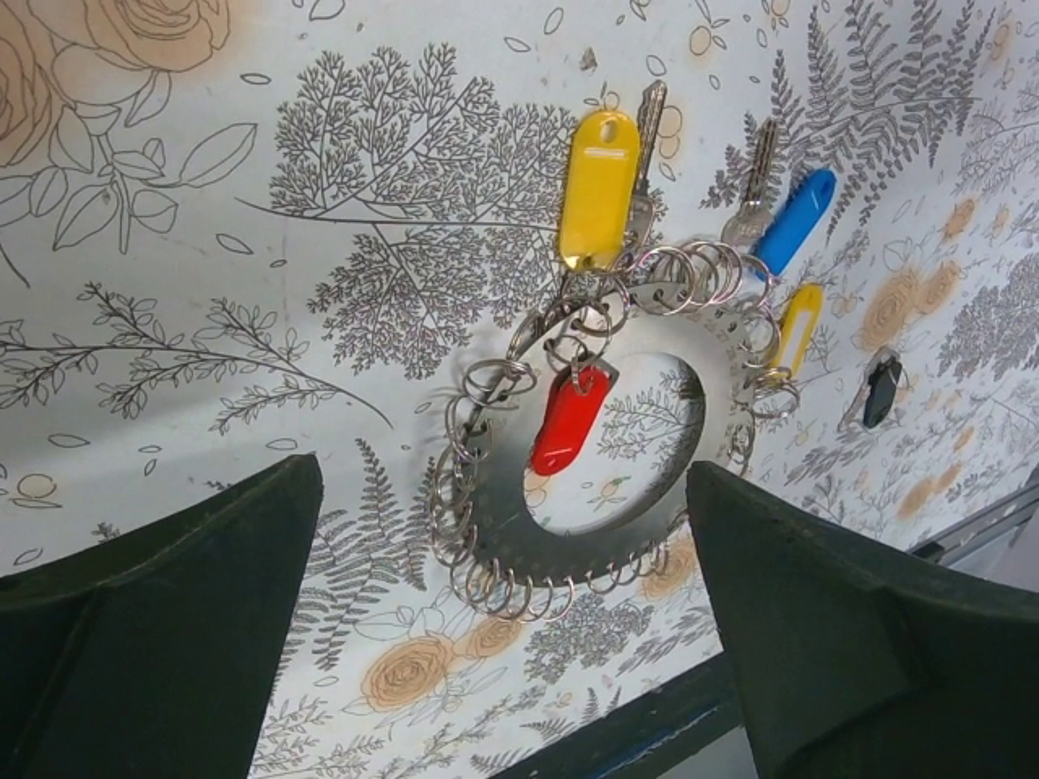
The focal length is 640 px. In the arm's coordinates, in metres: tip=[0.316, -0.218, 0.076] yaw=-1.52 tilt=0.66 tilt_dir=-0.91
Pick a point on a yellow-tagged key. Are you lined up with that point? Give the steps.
Yellow-tagged key: pixel (604, 154)
Going straight down, the gripper lands at: (400, 374)
Error right in the image ≈ 0.066 m
Error up in the image ≈ 0.059 m
Image right, in the arm's axes = (cos(yaw), sin(yaw)) = (cos(-1.52), sin(-1.52)) = (0.051, -0.999)
Image up, in the arm's axes = (-sin(yaw), cos(yaw)) = (0.999, 0.051)
Move = error right * image right + error up * image up = 0.066 * (0.051, -0.999) + 0.059 * (0.999, 0.051) = (0.062, -0.063) m
New position = tip + move = (0.316, -0.218) + (0.062, -0.063) = (0.378, -0.281) m
Length of the move = sqrt(0.062^2 + (-0.063)^2) = 0.088 m
Lined up (within 0.02 m)? 0.088 >= 0.02, so no
